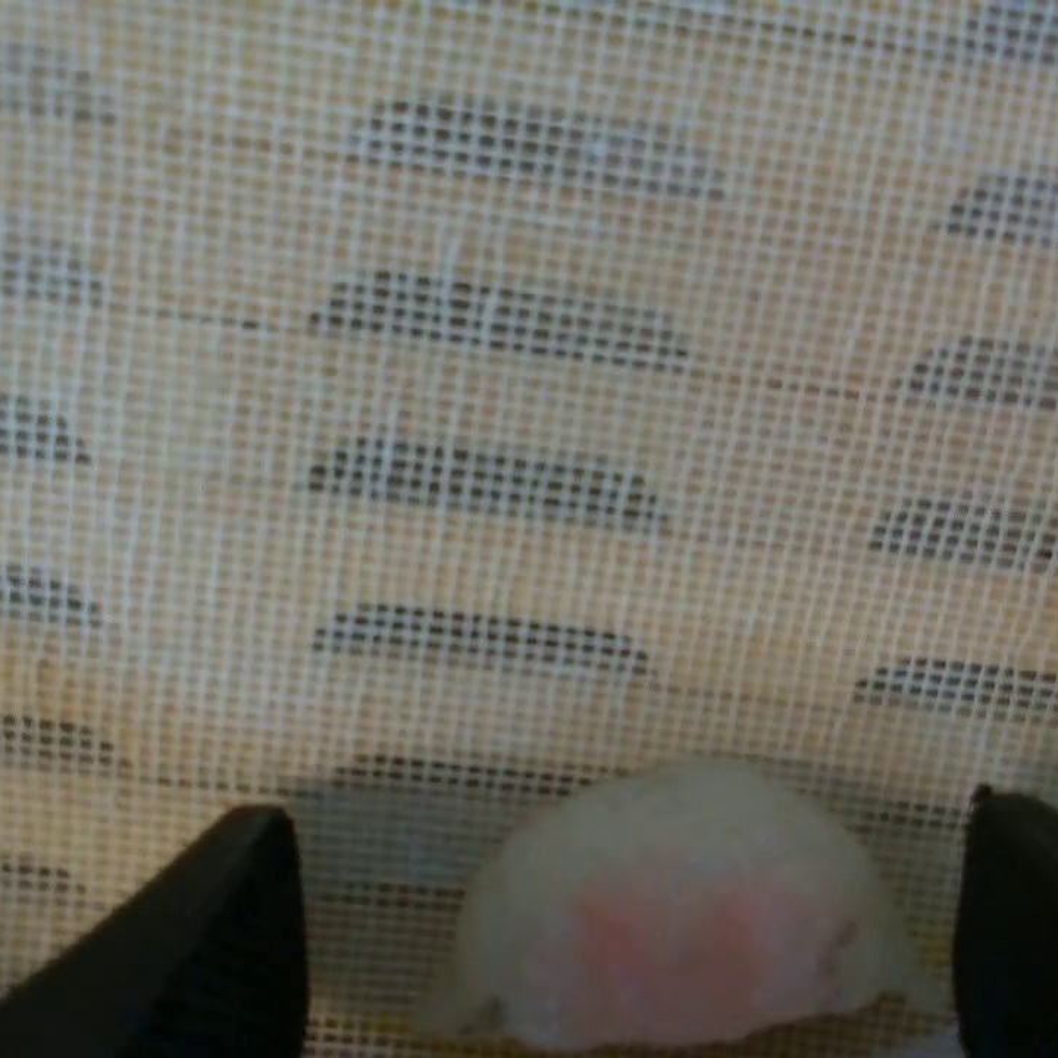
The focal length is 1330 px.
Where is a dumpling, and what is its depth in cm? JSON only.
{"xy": [673, 925], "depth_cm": 11.1}
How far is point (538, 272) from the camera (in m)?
0.11
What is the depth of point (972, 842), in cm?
11.4
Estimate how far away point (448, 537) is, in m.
0.12
